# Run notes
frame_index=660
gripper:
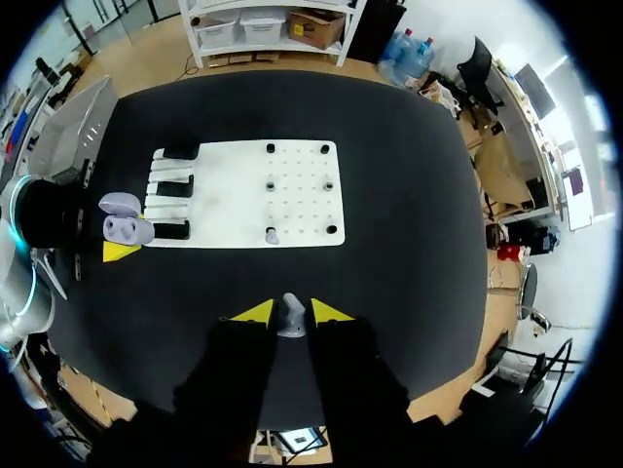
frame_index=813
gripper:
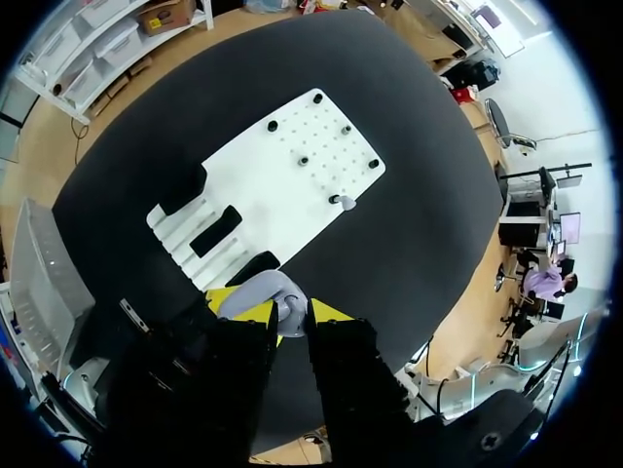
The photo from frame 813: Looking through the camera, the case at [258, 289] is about 102 millimeters away.
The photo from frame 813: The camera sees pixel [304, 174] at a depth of 247 millimeters.
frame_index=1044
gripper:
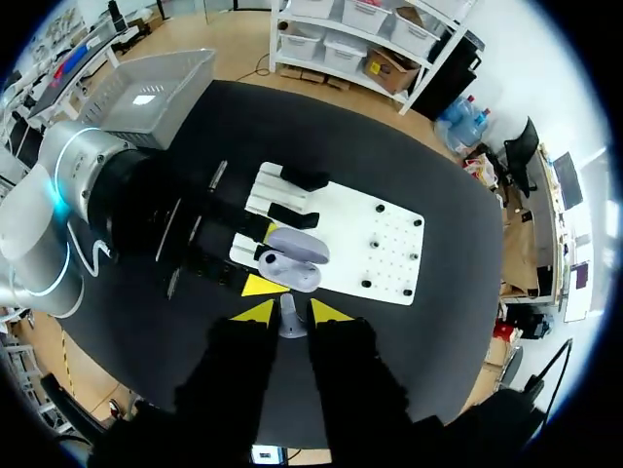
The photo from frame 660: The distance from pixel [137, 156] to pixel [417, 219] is 494 millimeters.
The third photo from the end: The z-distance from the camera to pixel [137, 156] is 265 millimeters.
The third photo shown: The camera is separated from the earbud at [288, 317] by 99 millimeters.
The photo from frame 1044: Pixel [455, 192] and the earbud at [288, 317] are 456 millimeters apart.
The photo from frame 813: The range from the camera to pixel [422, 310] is 301 millimeters.
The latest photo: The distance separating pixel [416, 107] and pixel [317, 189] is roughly 1841 millimeters.
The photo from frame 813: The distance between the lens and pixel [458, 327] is 1131 millimeters.
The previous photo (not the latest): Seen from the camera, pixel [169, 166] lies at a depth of 218 millimeters.
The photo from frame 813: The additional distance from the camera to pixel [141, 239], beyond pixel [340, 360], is 145 millimeters.
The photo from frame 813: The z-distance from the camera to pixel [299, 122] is 244 millimeters.
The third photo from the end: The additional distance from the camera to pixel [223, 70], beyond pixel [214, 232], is 926 millimeters.
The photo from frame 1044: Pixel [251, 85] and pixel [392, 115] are 1492 millimeters apart.
